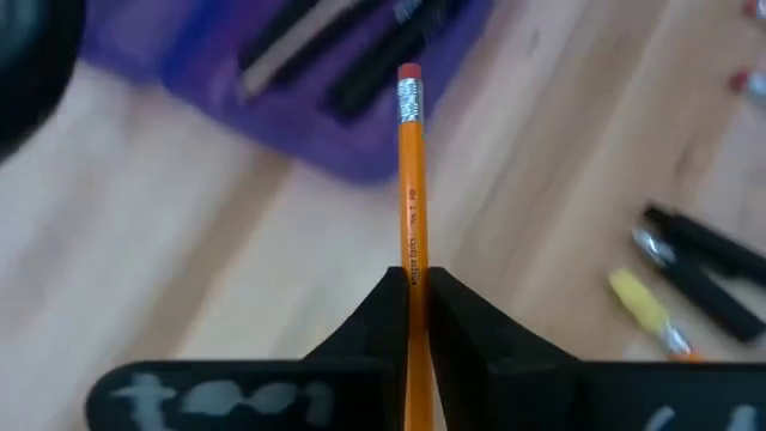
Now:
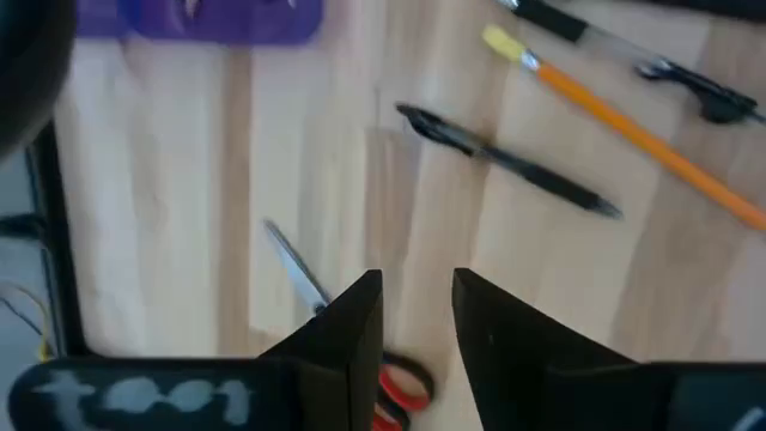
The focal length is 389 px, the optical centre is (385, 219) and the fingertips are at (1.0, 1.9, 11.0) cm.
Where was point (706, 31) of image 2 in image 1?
out of view
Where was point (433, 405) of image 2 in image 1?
out of view
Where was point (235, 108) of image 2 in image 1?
[229, 225]
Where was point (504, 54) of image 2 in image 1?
[636, 312]
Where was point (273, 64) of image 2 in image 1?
[316, 189]
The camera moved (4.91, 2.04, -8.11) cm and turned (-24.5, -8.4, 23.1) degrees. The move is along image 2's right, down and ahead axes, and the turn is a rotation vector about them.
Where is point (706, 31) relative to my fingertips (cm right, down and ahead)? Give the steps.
Same point in image 1: out of view, so can't triangulate
Depth ~ 18.0 cm
Right of the camera ~ 15.1 cm
Down from the camera ~ -8.8 cm
From the fingertips = (right, down, depth) - fingertips = (15.1, -8.8, 18.0) - (1.0, 1.9, 11.0) = (14.1, -10.7, 7.0) cm
If I closed now, would that point be between the fingertips? no
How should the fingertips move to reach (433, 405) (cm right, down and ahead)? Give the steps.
Same point in image 1: out of view, so can't triangulate
Depth ~ 28.5 cm
Right of the camera = (x - centre x) * depth / focal length = (433 - 385) * 28.5 / 389 = 3.5 cm
Down from the camera = (y - centre y) * depth / focal length = (405 - 219) * 28.5 / 389 = 13.6 cm
From the fingertips = (right, down, depth) - fingertips = (3.5, 13.6, 28.5) - (1.0, 1.9, 11.0) = (2.5, 11.7, 17.5) cm
If I closed now, would that point be between the fingertips? no
